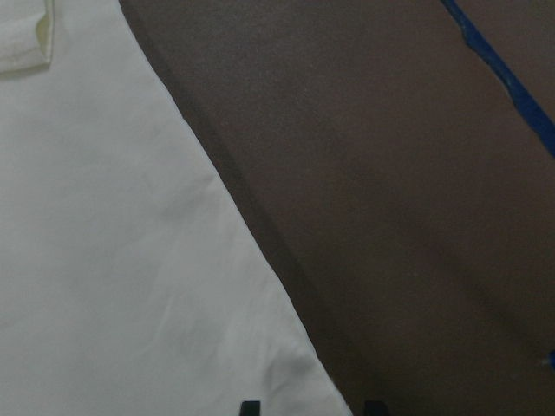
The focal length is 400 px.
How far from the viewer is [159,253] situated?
0.602ft

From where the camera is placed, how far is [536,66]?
197 millimetres

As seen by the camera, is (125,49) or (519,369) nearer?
(519,369)

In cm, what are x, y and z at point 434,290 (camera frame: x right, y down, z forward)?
(6.6, 3.6, 17.2)

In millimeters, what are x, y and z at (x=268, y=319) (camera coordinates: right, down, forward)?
(-4, 48, 171)

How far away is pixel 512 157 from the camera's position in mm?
185

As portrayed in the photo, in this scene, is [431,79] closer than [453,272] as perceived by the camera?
No

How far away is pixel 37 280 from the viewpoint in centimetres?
18.4

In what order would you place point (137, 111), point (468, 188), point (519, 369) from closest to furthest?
1. point (519, 369)
2. point (468, 188)
3. point (137, 111)

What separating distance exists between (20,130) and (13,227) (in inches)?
2.03

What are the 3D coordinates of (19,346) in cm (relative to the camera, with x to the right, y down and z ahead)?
(-11.4, 6.2, 17.6)

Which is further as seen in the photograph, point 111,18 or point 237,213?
point 111,18

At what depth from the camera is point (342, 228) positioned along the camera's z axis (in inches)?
7.16

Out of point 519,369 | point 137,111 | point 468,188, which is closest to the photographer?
point 519,369

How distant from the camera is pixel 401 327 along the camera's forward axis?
0.553ft

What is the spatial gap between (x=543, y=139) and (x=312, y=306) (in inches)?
5.21

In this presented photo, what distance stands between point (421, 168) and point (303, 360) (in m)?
0.101

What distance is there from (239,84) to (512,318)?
0.165 m

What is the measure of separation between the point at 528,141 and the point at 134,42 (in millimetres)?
205

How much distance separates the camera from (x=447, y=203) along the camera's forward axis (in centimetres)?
18.2

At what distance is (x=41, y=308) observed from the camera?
0.590ft

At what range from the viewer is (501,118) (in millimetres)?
191

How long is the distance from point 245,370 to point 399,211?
9.7 cm
